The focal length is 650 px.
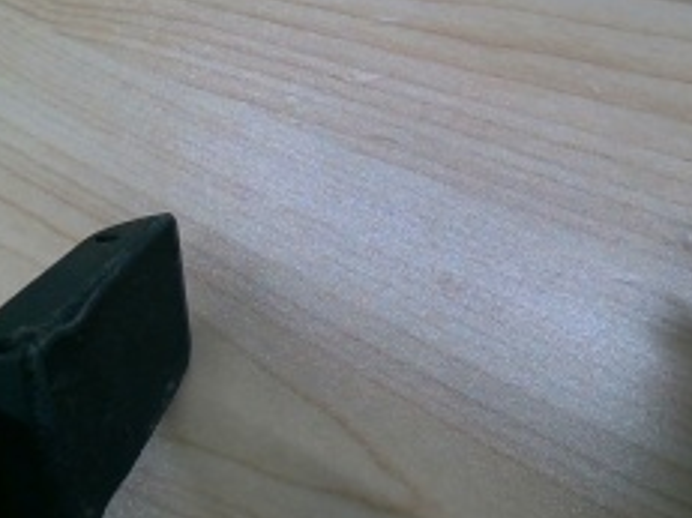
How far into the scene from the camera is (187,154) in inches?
4.71

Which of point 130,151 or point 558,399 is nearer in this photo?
point 558,399

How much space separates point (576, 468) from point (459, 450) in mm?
17

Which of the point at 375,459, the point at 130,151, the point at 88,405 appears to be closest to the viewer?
the point at 88,405

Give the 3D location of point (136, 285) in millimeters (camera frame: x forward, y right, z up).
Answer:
(74, -23, -3)

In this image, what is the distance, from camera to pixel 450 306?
0.342ft

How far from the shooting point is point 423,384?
10.0 cm

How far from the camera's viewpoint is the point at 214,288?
4.29 inches

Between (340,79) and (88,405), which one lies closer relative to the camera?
(88,405)

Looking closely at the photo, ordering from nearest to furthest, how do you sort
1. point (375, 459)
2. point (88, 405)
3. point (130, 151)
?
point (88, 405) → point (375, 459) → point (130, 151)

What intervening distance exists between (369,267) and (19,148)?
0.069 m

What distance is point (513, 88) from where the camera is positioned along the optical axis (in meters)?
0.120

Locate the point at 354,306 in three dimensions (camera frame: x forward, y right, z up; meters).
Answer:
(0.106, 0.002, -0.008)

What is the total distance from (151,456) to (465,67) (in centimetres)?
8.7

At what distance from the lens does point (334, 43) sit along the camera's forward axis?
127 mm

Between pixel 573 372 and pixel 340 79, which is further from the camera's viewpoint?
pixel 340 79

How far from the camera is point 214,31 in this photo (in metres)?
0.131

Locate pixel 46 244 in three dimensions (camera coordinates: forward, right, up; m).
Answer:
(0.114, -0.050, 0.003)

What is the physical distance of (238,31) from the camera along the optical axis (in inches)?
5.14

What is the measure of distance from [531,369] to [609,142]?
0.045 metres

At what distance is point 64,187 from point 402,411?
0.071 m

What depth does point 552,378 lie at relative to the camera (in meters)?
0.098

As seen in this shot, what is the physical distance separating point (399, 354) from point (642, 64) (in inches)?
2.93
